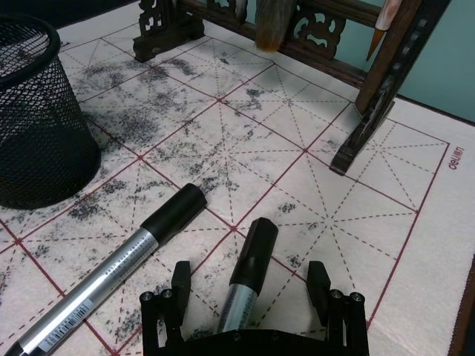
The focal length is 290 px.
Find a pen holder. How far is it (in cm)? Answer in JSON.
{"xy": [33, 125], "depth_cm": 17.1}
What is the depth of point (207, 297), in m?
0.177
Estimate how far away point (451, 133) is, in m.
0.285
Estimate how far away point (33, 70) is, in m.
0.151
